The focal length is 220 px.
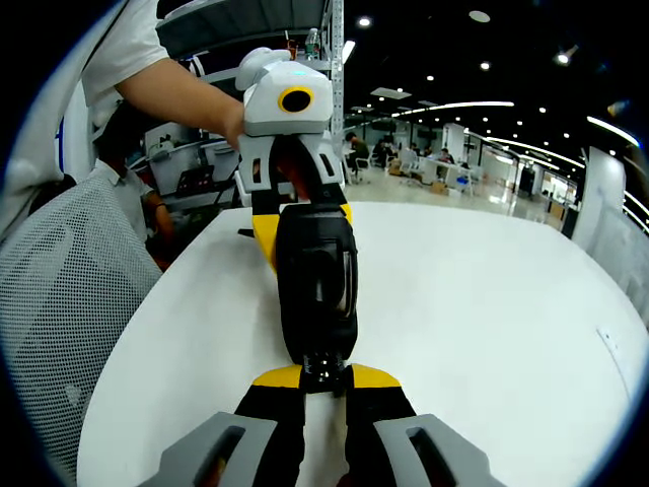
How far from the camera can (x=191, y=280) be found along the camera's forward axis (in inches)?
8.62

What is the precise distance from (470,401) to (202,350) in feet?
0.67

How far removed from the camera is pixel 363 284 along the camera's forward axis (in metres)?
0.22

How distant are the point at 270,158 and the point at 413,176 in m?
4.99

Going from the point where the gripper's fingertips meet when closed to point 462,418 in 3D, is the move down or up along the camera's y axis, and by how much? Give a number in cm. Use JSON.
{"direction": "down", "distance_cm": 4.4}

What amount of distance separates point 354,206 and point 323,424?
0.45 meters

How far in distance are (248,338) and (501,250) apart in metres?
0.41

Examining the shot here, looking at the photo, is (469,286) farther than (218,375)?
Yes

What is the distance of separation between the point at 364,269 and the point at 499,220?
50.7cm

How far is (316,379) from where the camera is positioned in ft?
0.35

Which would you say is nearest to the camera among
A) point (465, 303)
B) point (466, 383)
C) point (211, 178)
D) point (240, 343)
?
point (466, 383)

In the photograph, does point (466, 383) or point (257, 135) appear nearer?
point (466, 383)

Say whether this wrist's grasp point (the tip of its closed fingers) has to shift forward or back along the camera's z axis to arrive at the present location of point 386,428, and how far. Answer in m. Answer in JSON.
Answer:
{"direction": "back", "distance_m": 0.080}

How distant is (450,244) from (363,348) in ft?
0.84

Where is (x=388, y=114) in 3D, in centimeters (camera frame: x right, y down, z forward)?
(171.6, -406.1, 497.2)

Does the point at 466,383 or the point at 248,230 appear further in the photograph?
the point at 248,230

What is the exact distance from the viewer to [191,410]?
9.3 cm

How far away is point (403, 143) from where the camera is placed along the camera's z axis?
5097 mm

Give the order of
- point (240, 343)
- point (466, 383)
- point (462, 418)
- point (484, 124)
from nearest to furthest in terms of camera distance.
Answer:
point (462, 418), point (466, 383), point (240, 343), point (484, 124)

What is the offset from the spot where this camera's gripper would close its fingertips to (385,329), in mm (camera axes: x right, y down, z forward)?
(44, -1, 43)

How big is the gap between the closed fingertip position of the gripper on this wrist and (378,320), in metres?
0.07

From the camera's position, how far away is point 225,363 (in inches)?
5.23

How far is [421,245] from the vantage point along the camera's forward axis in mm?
308

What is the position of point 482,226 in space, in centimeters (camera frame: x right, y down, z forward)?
(35.4, -6.9, 40.1)

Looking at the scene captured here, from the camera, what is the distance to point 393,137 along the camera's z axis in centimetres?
511.1

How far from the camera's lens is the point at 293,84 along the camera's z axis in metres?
0.12

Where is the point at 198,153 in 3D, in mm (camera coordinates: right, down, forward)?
(-753, -595, 971)
